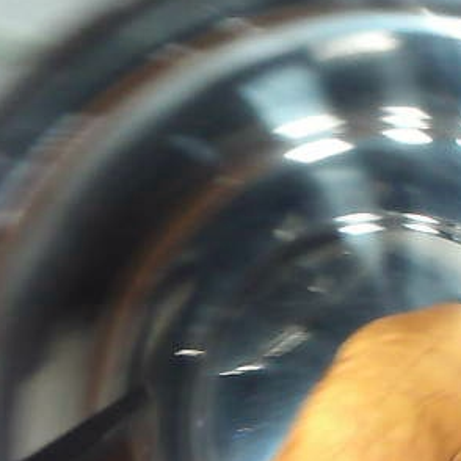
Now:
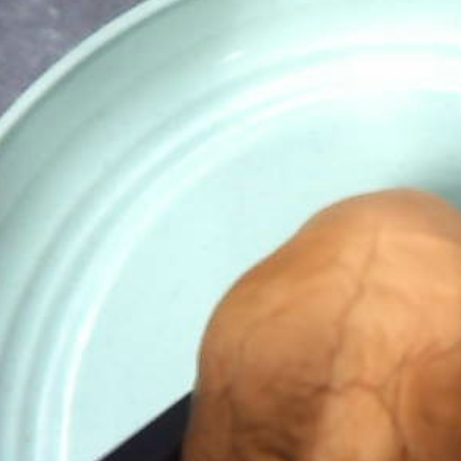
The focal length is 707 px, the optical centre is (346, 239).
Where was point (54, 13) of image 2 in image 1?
out of view
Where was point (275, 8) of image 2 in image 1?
out of view
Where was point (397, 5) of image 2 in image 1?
out of view
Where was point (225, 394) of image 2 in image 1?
moved
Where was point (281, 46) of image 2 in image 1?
out of view
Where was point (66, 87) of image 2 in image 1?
out of view
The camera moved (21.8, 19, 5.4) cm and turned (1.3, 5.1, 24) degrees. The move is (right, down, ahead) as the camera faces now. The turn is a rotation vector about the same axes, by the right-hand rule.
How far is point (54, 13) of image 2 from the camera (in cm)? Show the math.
Same point in image 1: out of view, so can't triangulate
Depth by eye ≈ 18.1 cm
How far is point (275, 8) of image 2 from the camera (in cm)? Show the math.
Same point in image 1: out of view, so can't triangulate
Depth by eye ≈ 14.7 cm
